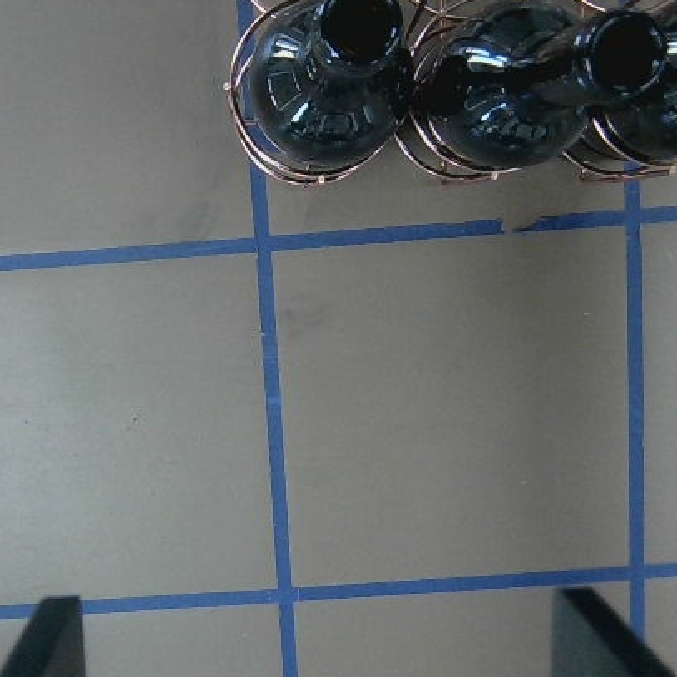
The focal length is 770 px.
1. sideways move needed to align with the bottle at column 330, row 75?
Right: 1.8 centimetres.
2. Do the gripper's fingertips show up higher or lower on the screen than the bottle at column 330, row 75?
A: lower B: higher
A
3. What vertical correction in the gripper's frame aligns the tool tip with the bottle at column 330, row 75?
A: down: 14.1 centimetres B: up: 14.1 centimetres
B
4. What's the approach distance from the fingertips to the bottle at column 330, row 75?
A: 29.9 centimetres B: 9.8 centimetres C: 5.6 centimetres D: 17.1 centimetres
D
